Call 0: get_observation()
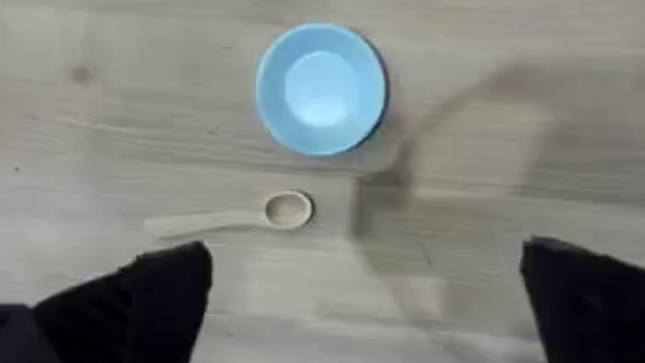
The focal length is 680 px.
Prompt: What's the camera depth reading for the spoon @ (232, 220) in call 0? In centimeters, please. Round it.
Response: 44

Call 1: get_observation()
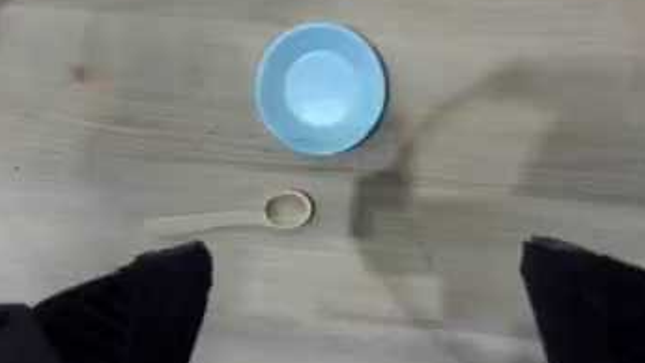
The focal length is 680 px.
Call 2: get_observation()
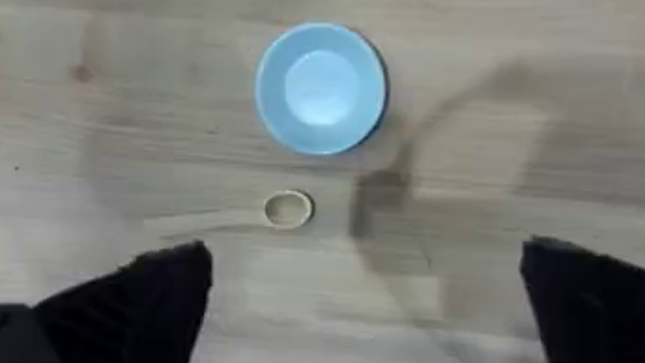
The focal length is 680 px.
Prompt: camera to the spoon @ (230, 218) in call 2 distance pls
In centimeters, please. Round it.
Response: 44

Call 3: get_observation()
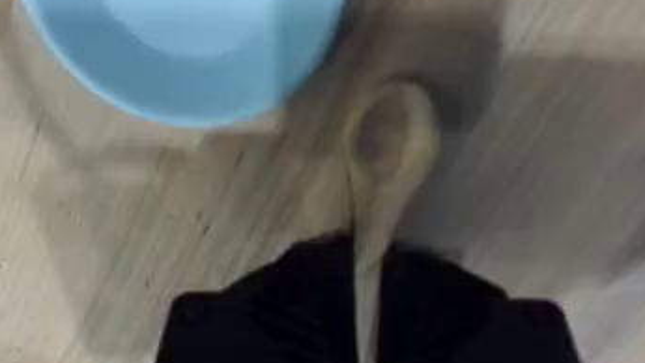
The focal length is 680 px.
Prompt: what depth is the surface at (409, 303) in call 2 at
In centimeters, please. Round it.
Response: 42

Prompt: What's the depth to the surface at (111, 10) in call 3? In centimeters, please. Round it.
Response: 18

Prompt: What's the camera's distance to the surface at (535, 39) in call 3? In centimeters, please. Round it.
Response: 18

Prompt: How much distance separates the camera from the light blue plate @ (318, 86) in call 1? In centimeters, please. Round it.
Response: 42

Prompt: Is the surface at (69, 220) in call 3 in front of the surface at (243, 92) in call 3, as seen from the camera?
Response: No

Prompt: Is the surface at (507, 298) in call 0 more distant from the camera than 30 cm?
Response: Yes

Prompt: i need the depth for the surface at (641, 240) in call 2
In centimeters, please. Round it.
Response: 40

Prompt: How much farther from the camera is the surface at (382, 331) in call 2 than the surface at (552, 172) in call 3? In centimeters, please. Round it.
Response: 24

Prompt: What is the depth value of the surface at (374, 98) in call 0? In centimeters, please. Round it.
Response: 41

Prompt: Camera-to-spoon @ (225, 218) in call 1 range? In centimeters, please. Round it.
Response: 44

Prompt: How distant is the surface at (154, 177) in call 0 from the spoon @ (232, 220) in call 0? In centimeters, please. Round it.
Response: 6

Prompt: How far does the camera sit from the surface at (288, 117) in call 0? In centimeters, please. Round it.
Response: 42

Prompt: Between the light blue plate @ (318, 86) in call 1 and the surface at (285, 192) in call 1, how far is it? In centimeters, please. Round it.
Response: 7

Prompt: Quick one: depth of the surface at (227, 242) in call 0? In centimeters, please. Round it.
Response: 44

